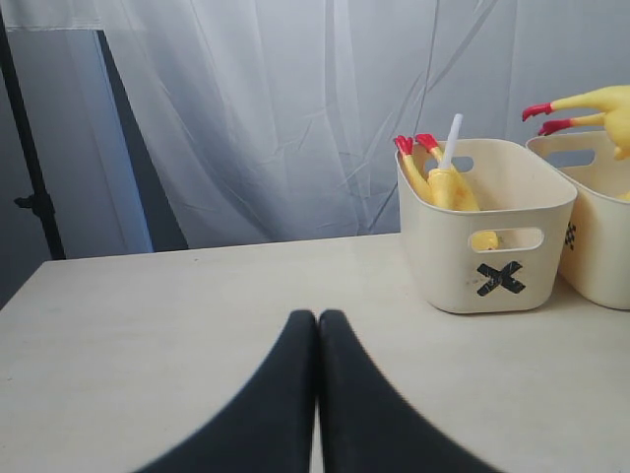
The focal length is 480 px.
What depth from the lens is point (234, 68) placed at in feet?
2.707

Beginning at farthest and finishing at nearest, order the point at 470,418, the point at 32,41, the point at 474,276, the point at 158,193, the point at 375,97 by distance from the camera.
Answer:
the point at 158,193 > the point at 32,41 > the point at 375,97 > the point at 474,276 > the point at 470,418

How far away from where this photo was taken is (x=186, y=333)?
592mm

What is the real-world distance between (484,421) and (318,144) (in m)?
0.555

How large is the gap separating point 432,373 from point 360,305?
0.137 m

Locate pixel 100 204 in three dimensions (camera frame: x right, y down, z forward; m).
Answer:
(-0.490, -0.023, 1.123)

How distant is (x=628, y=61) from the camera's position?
806mm

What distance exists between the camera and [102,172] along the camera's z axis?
108.2cm

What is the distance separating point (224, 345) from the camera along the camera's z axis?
1.866ft

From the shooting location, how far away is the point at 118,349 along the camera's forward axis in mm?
576

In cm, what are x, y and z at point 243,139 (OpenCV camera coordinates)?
(-12.9, -13.8, 89.2)

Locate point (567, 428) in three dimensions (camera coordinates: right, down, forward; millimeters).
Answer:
(227, 191, 438)

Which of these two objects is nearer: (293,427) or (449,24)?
(293,427)

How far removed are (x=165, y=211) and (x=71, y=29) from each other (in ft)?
1.346

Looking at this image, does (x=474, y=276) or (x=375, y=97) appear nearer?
(x=474, y=276)

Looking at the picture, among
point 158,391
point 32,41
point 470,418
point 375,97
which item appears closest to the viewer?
point 470,418

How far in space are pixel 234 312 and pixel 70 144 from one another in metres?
0.653

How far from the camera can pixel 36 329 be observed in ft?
2.043

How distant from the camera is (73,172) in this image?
107.9 cm

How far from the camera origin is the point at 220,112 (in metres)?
0.875

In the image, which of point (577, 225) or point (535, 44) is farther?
point (535, 44)

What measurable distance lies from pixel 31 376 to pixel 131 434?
0.541ft

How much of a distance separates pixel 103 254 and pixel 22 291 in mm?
487
